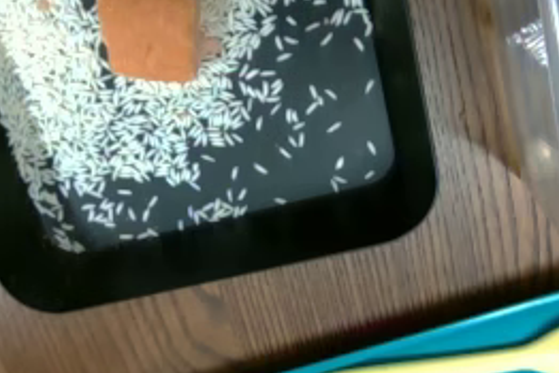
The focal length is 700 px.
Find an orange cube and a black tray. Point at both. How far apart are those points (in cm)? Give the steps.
Orange cube: at (148, 9), depth ≈ 26.4 cm
Black tray: at (56, 280), depth ≈ 31.5 cm
Difference across the image ≈ 11.9 cm
Depth difference = 31.5 − 26.4 = 5.1 cm
Straight-line distance = √(difference across the image² + depth difference²) = √(11.9² + 5.1²) = 12.9 cm
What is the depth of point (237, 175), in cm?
31.2
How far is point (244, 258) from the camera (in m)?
0.302
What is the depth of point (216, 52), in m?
0.292
